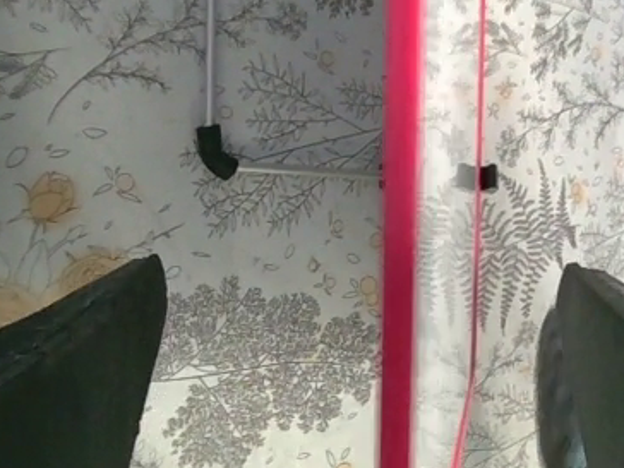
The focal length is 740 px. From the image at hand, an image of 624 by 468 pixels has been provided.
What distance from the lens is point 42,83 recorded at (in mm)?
289

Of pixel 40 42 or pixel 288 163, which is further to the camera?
pixel 288 163

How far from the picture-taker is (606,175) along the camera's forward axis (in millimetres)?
496

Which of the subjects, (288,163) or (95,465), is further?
(288,163)

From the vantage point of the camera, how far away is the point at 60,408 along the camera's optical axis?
0.345 ft

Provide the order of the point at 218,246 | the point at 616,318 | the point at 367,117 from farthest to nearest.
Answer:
the point at 367,117, the point at 218,246, the point at 616,318

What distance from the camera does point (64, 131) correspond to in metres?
0.29

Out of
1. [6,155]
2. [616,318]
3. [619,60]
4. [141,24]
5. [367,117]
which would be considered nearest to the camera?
[616,318]

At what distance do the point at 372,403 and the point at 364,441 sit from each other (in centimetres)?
2.0

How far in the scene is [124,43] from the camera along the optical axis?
0.999 feet

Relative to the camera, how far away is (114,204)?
308mm

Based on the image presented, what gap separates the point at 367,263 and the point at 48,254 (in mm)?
159

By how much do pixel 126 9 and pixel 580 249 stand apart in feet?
1.09

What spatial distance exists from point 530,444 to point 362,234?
19.9 cm

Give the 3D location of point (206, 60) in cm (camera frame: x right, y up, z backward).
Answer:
(-4.6, 7.6, -32.5)

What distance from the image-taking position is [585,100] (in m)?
0.48

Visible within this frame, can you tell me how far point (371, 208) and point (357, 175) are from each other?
0.02 metres

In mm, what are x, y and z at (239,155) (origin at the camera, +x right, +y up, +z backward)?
(-32, 36, -338)

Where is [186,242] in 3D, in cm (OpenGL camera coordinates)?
(-5.4, -0.3, -32.8)

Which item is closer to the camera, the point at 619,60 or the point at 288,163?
the point at 288,163

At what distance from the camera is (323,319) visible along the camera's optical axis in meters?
0.37

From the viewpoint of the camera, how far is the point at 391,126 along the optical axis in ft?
0.41

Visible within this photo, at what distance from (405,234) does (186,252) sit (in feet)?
0.71
